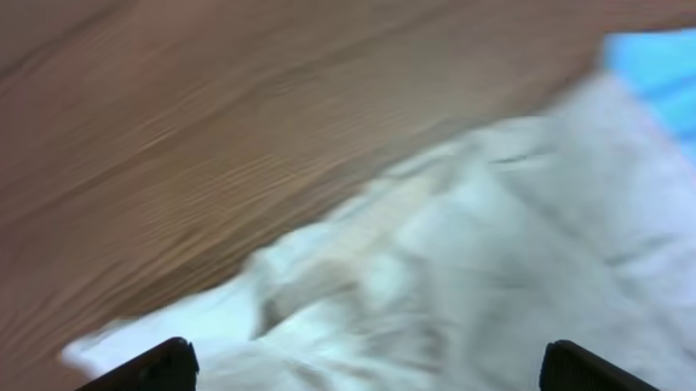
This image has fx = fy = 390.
- How far ahead of the fingertips, along the approach axis, is the bright blue cloth at pixel (688,68)?
- about 8.5 in
- Estimate the sideways and vertical offset of the bright blue cloth at pixel (688,68) from the gripper's line of sight.
- 8.6 in to the right; 2.1 in up
